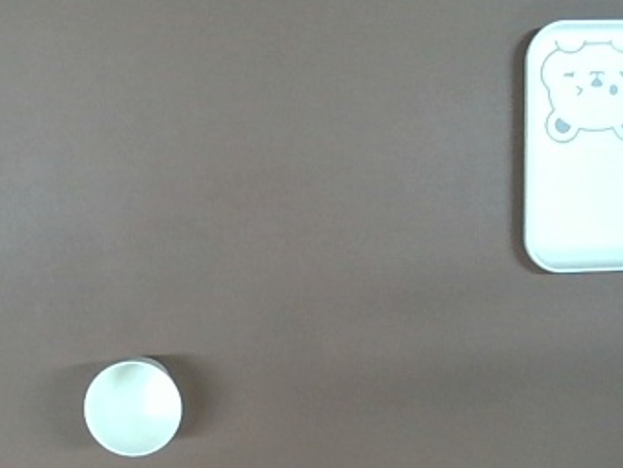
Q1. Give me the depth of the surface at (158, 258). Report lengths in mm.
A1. 622 millimeters.

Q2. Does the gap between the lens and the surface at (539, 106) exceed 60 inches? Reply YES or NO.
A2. NO.

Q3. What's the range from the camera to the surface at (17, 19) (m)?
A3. 0.603 meters.

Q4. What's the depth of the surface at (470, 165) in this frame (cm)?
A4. 67.0 centimeters.

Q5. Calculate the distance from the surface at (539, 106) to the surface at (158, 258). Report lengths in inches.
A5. 14.5 inches.

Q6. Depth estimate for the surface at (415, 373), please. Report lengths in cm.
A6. 66.0 centimeters.

